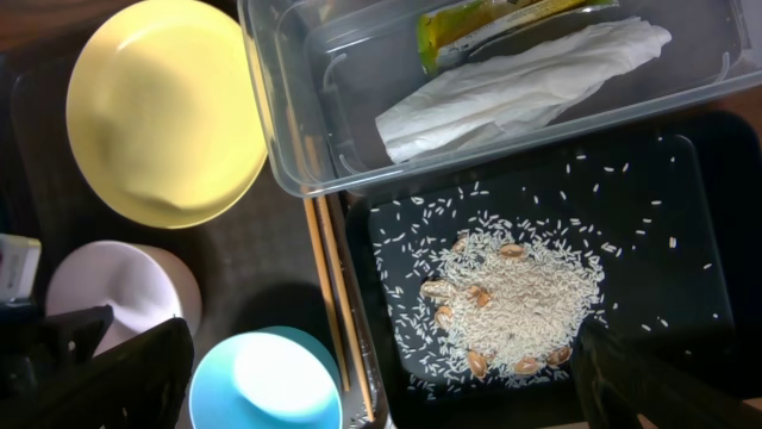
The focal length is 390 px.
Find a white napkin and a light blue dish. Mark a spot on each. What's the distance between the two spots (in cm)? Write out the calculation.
White napkin: pixel (501, 95), depth ~ 26.7 cm
Light blue dish: pixel (266, 377), depth ~ 33.2 cm
Difference in the image plane ~ 28.8 cm
Depth difference = 33.2 - 26.7 = 6.5 cm
Straight-line distance = sqrt(difference in the image plane**2 + depth difference**2) = sqrt(28.8**2 + 6.5**2) = 29.5 cm
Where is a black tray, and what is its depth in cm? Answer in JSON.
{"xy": [660, 285], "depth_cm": 28.4}
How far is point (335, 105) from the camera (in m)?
0.310
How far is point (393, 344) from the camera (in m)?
0.314
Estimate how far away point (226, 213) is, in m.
0.332
